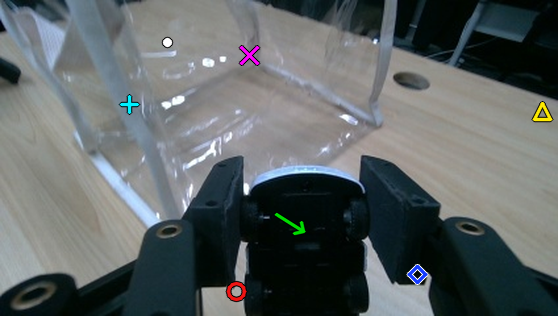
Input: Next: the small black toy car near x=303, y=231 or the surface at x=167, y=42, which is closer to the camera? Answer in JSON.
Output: {"answer": "small black toy car near x=303, y=231"}
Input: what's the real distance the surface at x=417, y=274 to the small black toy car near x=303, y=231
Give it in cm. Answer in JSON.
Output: {"answer_cm": 3.4}
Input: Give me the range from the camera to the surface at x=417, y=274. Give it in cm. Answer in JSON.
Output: {"answer_cm": 7.3}
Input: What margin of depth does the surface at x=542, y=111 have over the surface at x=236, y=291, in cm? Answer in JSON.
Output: {"answer_cm": 16.3}
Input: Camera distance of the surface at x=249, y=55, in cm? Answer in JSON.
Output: {"answer_cm": 38.7}
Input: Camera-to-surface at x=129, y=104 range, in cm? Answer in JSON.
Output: {"answer_cm": 13.6}
